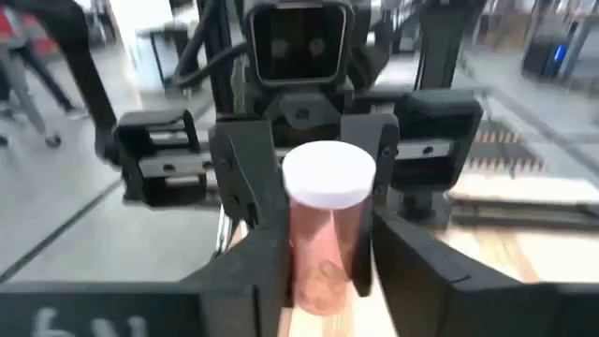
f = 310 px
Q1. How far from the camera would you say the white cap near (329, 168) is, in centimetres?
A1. Roughly 9.1 centimeters

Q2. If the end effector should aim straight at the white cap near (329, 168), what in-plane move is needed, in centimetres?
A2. Left: 0.3 centimeters, up: 2.4 centimeters

